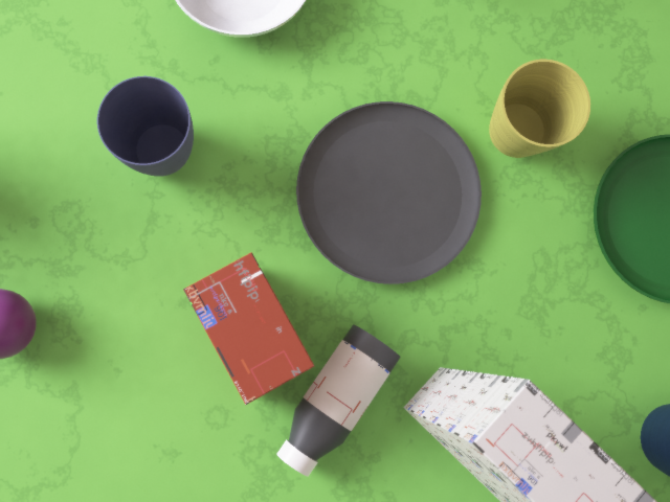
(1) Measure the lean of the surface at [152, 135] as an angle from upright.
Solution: 89 deg
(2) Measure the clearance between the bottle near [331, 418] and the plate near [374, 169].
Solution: 4 centimeters
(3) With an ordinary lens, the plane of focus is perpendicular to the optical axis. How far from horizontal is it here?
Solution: 8 deg
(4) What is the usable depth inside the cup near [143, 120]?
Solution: 8 centimeters
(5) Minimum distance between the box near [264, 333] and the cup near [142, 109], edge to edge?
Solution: 9 centimeters
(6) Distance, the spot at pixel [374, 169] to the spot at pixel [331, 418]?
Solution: 21 centimeters
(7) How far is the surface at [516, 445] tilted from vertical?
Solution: 90 deg
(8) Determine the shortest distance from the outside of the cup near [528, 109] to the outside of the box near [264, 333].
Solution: 22 centimeters
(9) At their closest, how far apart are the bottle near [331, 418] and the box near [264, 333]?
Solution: 1 centimeter
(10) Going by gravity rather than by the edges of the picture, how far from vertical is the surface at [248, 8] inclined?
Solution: 90 deg
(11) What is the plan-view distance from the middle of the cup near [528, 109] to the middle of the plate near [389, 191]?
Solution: 13 centimeters
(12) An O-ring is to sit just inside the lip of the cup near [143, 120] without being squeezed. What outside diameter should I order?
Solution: 6 centimeters
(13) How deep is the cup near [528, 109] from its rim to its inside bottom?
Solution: 7 centimeters
